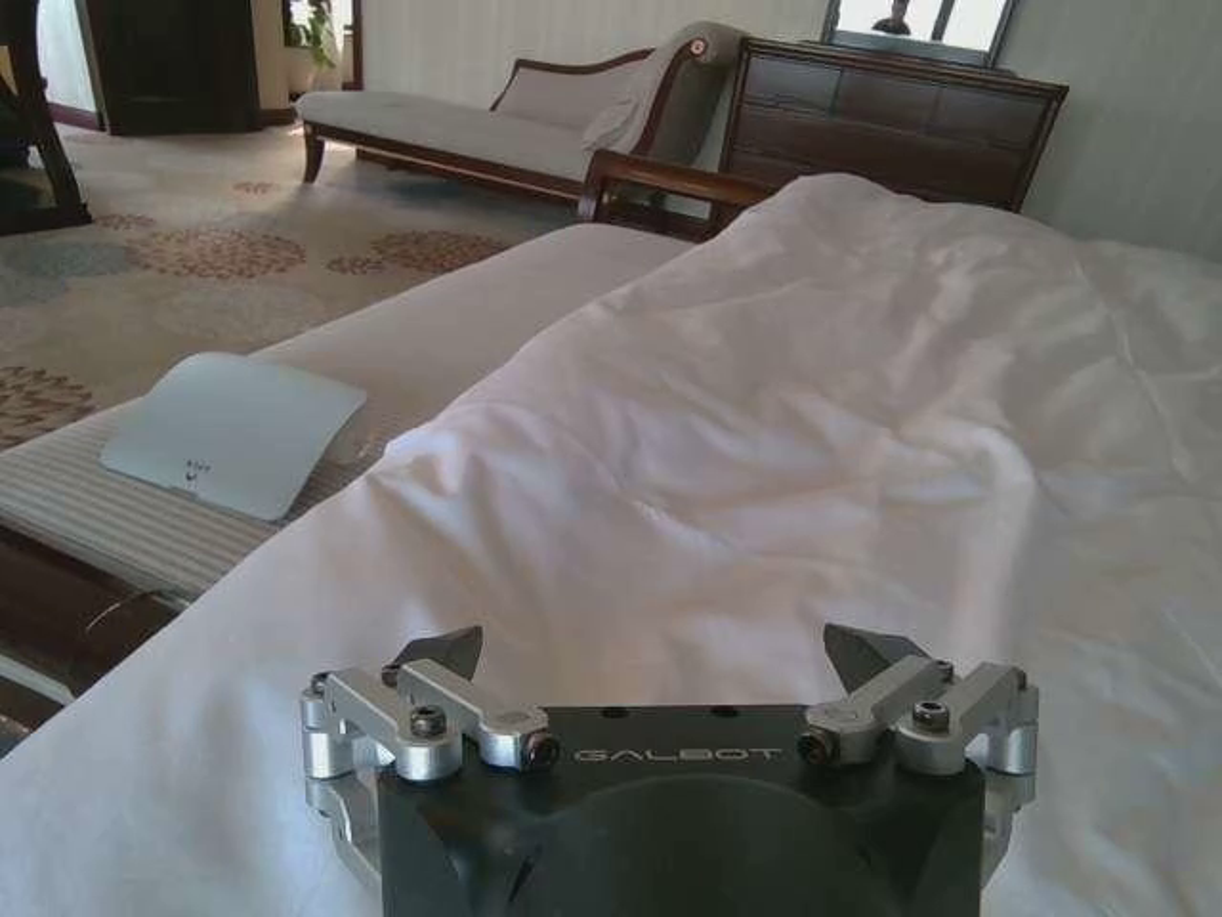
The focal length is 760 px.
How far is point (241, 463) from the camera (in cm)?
62.7
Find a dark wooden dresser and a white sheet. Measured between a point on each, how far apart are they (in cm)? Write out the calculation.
Dark wooden dresser: at (936, 132), depth ≈ 269.9 cm
White sheet: at (888, 411), depth ≈ 56.9 cm
Offset in the image plane ≈ 150.6 cm
Depth offset = 269.9 - 56.9 = 213.0 cm
Straight-line distance = sqrt(offset in the image plane^2 + depth offset^2) = sqrt(150.6^2 + 213.0^2) = 260.9 cm
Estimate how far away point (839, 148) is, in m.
2.840
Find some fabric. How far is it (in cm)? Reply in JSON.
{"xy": [392, 115], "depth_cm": 319.0}
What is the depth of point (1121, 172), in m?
2.950
